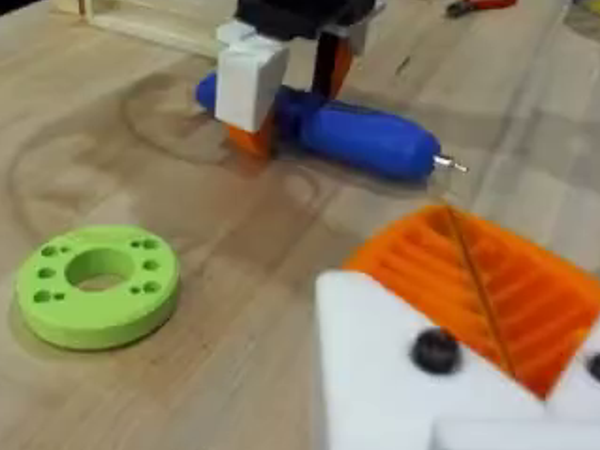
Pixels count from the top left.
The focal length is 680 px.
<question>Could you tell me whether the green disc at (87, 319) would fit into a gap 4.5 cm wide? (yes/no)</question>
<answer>no</answer>
